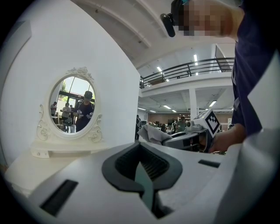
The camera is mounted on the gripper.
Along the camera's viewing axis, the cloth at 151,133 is 18.6 centimeters out.
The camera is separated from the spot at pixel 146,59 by 381.2 centimeters.
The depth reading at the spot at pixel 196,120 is 17.0 centimeters.
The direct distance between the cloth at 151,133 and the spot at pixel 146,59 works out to 508.9 centimeters.
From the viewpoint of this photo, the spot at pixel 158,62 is 411.3 centimeters away.
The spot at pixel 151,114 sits 600.1 centimeters from the camera.
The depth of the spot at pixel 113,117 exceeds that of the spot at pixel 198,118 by 61.6 centimeters.
